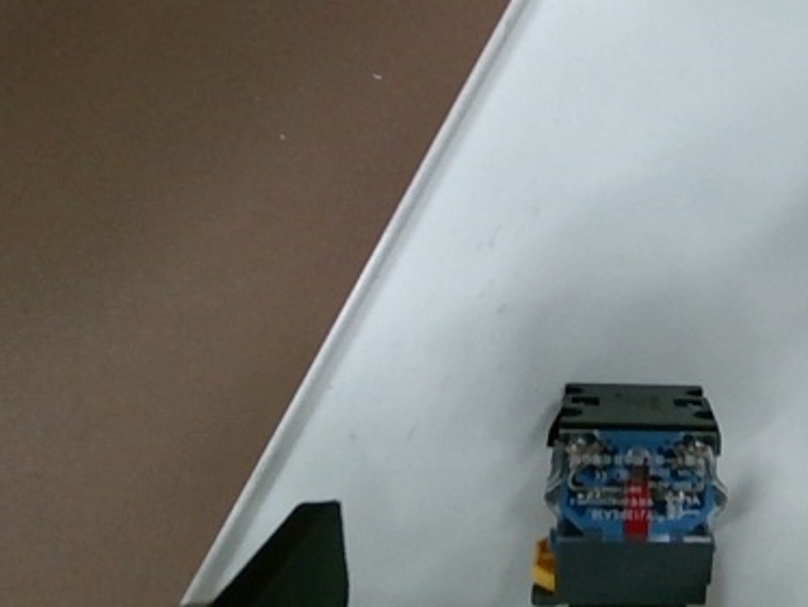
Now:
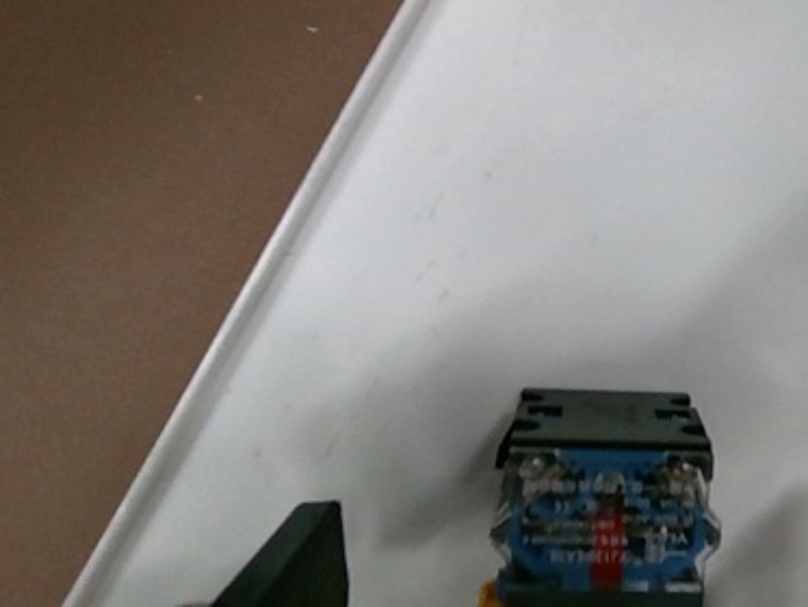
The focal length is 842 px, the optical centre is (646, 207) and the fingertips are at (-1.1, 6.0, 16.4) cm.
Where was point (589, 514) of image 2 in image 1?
[622, 482]
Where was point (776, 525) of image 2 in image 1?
[772, 484]
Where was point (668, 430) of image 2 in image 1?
[684, 415]
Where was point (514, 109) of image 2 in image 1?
[556, 157]
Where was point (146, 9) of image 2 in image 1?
[236, 62]
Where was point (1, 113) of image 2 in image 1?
[115, 152]
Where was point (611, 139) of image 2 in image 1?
[635, 179]
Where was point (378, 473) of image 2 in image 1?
[450, 452]
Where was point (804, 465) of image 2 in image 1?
[797, 437]
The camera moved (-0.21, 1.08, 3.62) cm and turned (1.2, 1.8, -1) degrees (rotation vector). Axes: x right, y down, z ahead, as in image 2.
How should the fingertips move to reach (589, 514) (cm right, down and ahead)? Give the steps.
Same point in image 1: (622, 482)
Lens distortion: small, but the shift is too small to rely on once the turn is undone
Depth ≈ 13.6 cm
Right of the camera = (x - centre x) · depth / focal length = (589 - 646) · 13.6 / 842 = -0.9 cm
Down from the camera = (y - centre y) · depth / focal length = (514 - 207) · 13.6 / 842 = 5.0 cm
Offset = (right, down, depth) - fingertips = (-0.9, 5.0, 13.6) - (-1.1, 6.0, 16.4) = (0.2, -1.0, -2.8) cm
Between the fingers? maybe
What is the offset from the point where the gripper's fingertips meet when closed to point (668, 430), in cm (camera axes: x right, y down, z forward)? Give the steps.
Same point in image 1: (684, 415)
Lens distortion: small
Without the rotation = (684, 415) rotated by (-1.2, -1.8, 1) degrees = (654, 434)
Disparity in x = 654 - 668 = -14 px
Pixels from centre = 654 - 646 = 8 px
Depth = (focal length · move right - pixels from centre · move ahead) / disparity = (842 · (-0.21) - 8 · 3.62) / (-14) = (-176.82 - 28.96) / (-14) = -205.78 / (-14) = 14.7 cm
Right of the camera = (x - centre x) · depth / focal length = (668 - 646) · 14.7 / 842 = 0.4 cm
Down from the camera = (y - centre y) · depth / focal length = (430 - 207) · 14.7 / 842 = 3.9 cm
Offset = (right, down, depth) - fingertips = (0.4, 3.9, 14.7) - (-1.1, 6.0, 16.4) = (1.5, -2.1, -1.7) cm
Between the fingers? no
